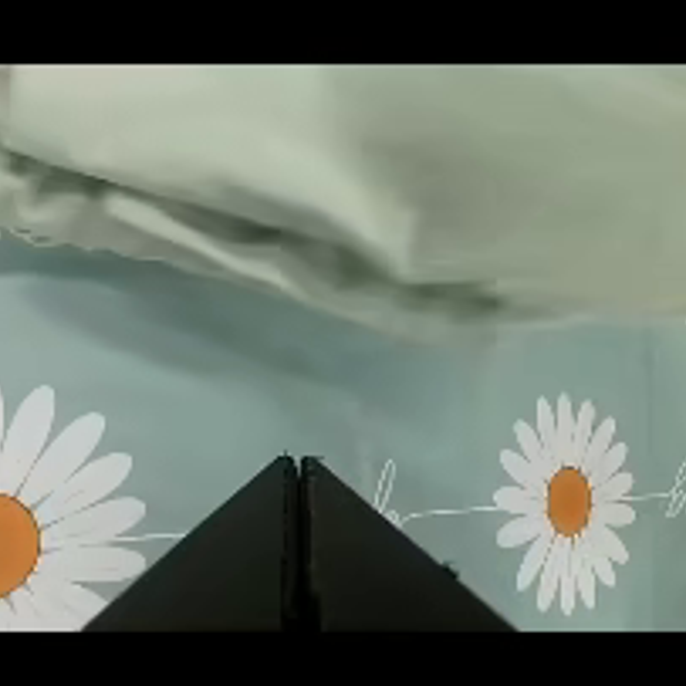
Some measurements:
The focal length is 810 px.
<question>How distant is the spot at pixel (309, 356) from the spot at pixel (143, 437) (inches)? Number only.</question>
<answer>3.4</answer>
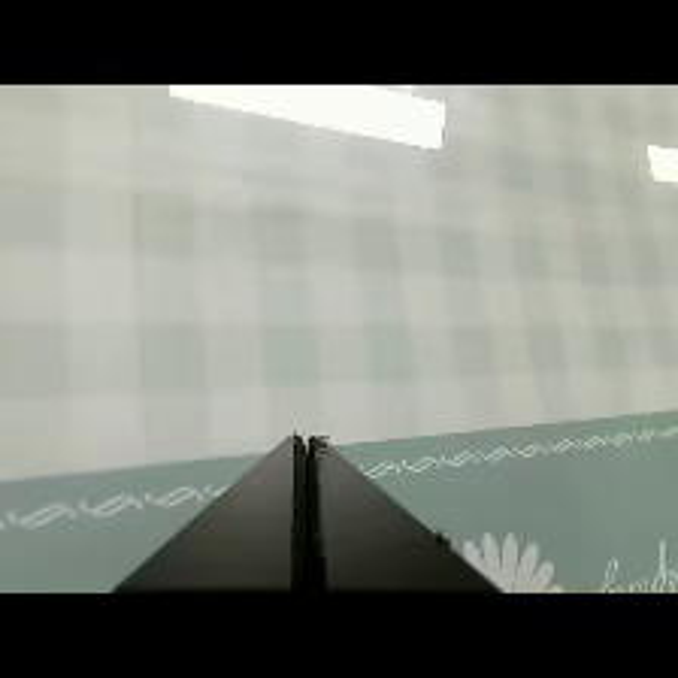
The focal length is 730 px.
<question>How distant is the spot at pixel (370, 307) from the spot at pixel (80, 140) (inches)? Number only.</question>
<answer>8.4</answer>
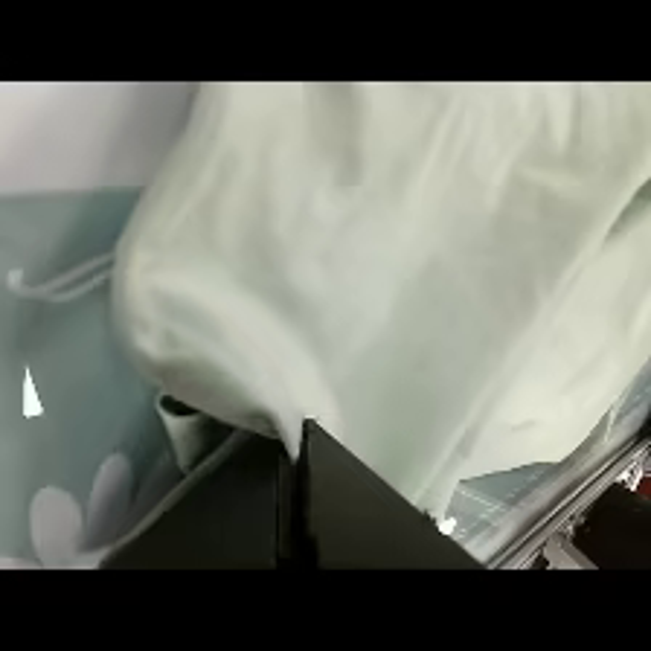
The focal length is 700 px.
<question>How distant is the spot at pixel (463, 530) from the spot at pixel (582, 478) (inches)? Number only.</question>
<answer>9.7</answer>
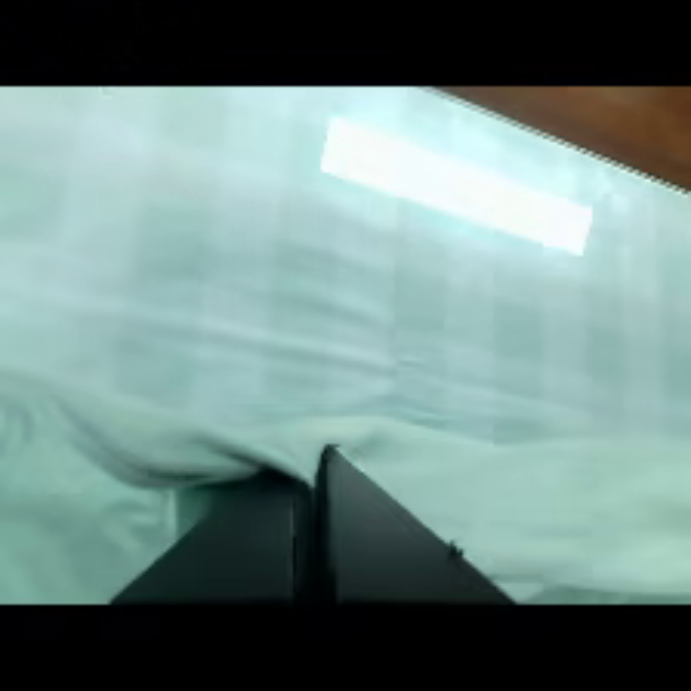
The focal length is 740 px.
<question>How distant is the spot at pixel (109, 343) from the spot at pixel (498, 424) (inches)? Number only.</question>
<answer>9.6</answer>
